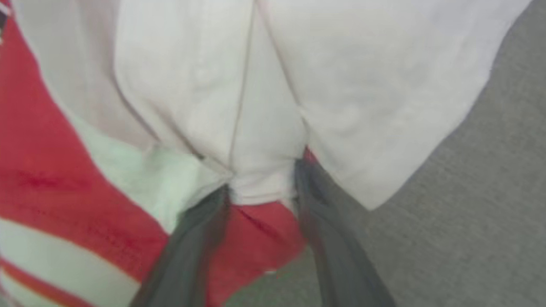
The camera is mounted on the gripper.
The camera depth at the spot at pixel <453, 279> is 0.094 metres.
The 3D distance between the spot at pixel <523, 40> and the spot at pixel <473, 113> comes to 0.039 metres.
From where the picture was taken, the spot at pixel <532, 155> is about 0.095 metres away.
From the look of it, the spot at pixel <523, 40> is 0.099 metres from the camera.
Seen from the camera, the spot at pixel <473, 113> lies at a depth of 0.098 metres.
